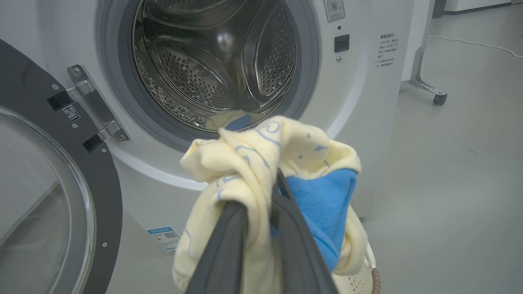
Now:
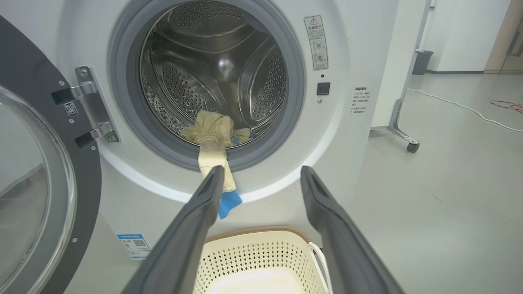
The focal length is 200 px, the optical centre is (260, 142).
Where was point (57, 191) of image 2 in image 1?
[74, 201]
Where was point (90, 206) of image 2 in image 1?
[114, 209]
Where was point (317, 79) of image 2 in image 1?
[333, 32]
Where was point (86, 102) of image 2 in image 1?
[86, 103]
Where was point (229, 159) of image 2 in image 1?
hidden
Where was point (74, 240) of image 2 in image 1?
[104, 244]
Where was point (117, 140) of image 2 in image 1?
[126, 138]
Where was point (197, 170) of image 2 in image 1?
hidden
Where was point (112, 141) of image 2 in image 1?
[122, 140]
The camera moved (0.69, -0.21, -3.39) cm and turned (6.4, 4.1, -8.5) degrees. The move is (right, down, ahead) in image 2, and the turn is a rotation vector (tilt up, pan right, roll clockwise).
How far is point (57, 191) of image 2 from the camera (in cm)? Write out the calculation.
Match in image 1: (74, 201)
Lens distortion: too large to triangulate
Estimated depth ≈ 24.9 cm
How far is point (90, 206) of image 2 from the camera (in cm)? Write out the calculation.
Match in image 1: (114, 209)
Lens distortion: too large to triangulate
Estimated depth ≈ 33.1 cm
